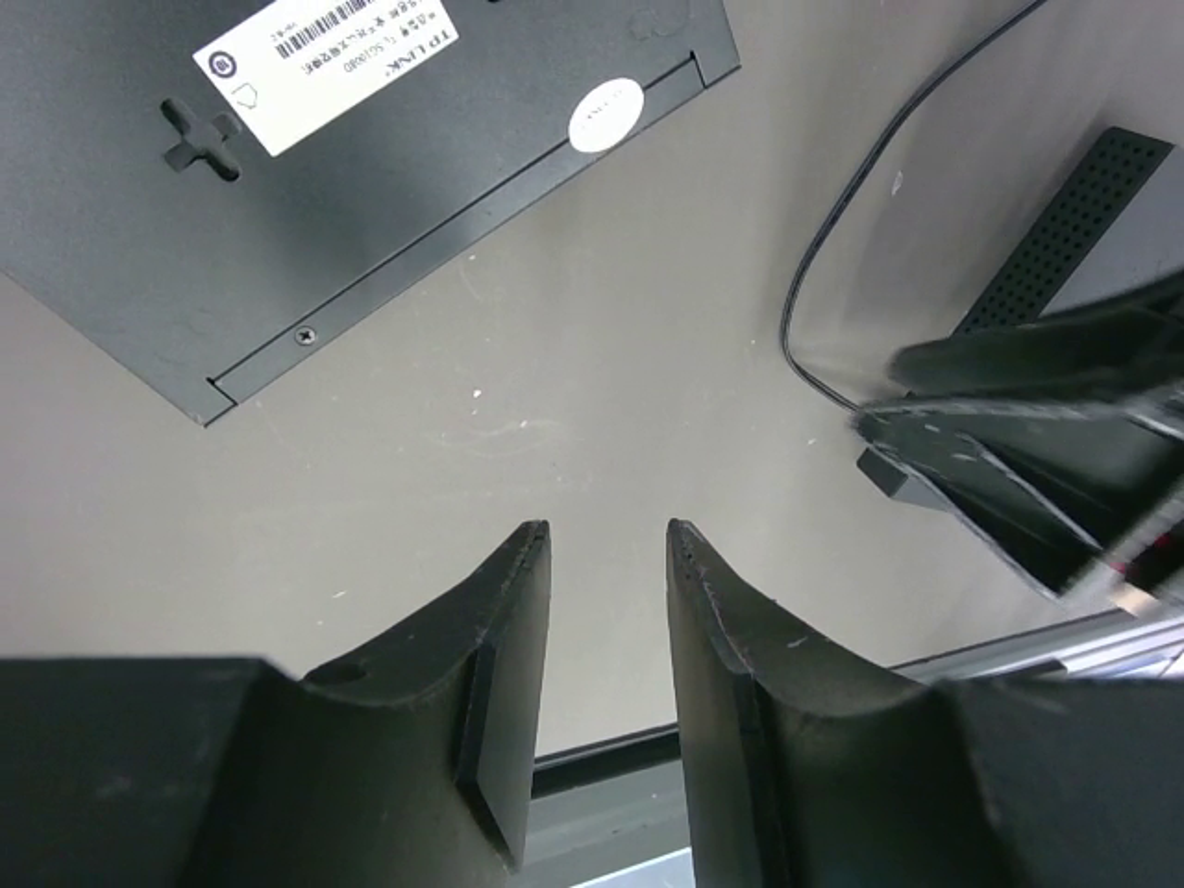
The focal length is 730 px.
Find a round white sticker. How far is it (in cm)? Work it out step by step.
Location: (605, 115)
Edges: (574, 147), (637, 84)
Apparent size = √((637 − 574)² + (147 − 84)²) = 89 px
Physical size ≈ 2.0 cm
Distance = focal length × physical size / apparent size = 730 × 2.0 / 89 = 16.4 cm
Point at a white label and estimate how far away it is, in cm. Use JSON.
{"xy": [302, 60], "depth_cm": 14.0}
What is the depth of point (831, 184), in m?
0.232
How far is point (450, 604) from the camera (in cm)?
9.8
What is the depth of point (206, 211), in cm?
14.9
